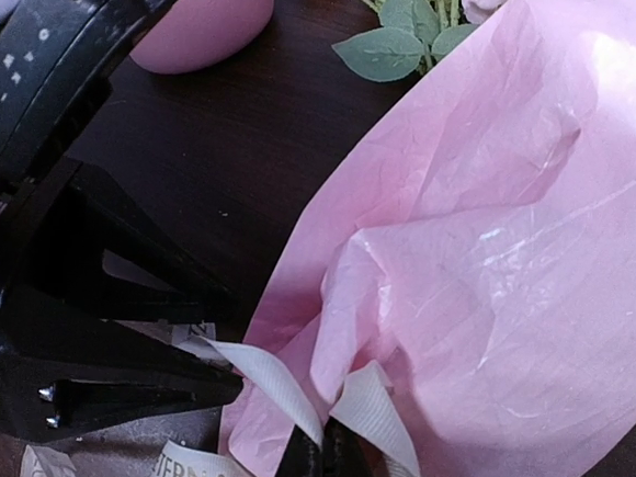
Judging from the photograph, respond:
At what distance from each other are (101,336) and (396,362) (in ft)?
0.248

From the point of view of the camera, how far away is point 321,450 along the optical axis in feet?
0.237

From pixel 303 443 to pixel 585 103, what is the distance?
0.101 meters

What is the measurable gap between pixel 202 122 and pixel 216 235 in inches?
3.24

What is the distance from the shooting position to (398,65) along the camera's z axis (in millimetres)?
150

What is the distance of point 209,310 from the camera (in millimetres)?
136

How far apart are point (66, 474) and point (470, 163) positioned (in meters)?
0.258

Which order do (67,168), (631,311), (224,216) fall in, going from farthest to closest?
(224,216), (67,168), (631,311)

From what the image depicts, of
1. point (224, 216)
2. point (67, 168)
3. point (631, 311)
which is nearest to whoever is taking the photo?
point (631, 311)

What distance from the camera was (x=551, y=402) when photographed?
6.9 cm

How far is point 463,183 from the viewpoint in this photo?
8.4 cm

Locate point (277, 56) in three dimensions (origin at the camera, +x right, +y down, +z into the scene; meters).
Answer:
(-0.028, -0.128, 0.240)

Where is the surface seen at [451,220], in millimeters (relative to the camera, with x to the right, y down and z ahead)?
(30, -4, 80)

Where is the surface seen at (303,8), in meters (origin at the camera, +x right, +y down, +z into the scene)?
(-0.012, -0.184, 0.258)

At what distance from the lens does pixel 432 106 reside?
0.099 metres

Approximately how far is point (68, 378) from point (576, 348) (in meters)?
0.123

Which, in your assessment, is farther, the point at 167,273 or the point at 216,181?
the point at 216,181

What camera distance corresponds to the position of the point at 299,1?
0.860 feet

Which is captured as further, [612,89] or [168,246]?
[168,246]

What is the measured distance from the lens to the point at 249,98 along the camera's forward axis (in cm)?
22.9

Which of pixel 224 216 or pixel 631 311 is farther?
pixel 224 216

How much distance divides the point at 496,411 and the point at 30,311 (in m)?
0.112

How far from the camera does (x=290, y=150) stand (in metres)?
0.209
